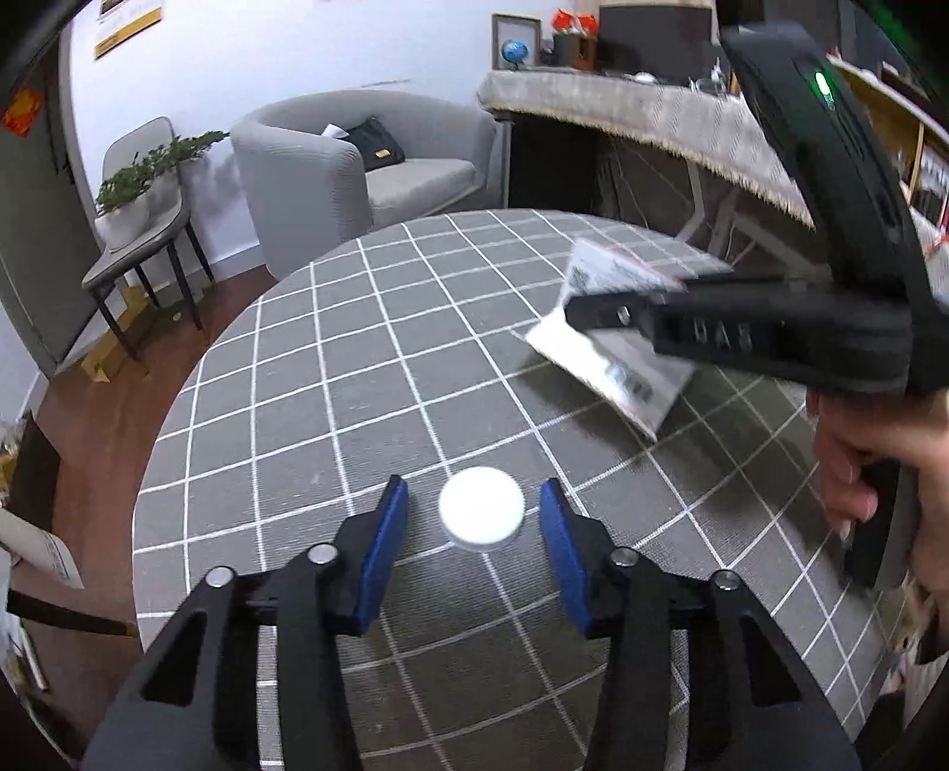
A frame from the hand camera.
- How about the white round cap, does it exceed 1.7 inches across? (Y/N)
= N
- Which is the more faraway one, the white round cap or the round table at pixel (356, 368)?
= round table
- Please report the distance between the lens and the wrapper. Report lengths in inches. Just the number.
= 6.0
